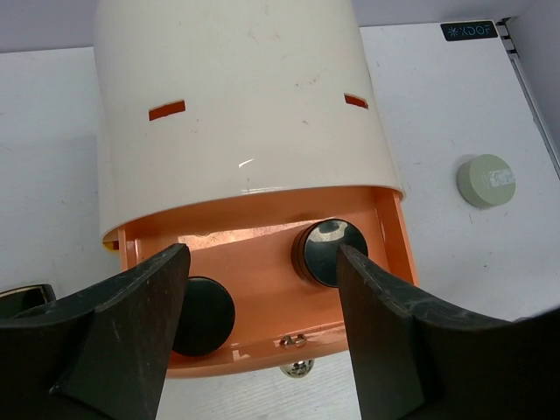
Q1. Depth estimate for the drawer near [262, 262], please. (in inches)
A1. 9.1in.

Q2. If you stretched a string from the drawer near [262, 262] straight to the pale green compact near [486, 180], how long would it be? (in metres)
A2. 0.405m.

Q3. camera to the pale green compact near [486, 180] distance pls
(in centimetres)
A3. 48.1cm.

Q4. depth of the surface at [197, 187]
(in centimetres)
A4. 17.4cm.

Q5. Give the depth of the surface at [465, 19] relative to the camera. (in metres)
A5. 0.584m.

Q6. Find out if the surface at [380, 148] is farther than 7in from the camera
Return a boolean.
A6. True

